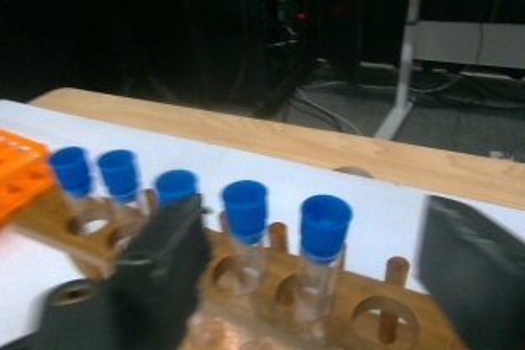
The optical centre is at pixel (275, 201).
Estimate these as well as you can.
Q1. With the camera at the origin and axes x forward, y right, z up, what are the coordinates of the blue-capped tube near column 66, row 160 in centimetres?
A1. (15.8, -9.0, 1.8)

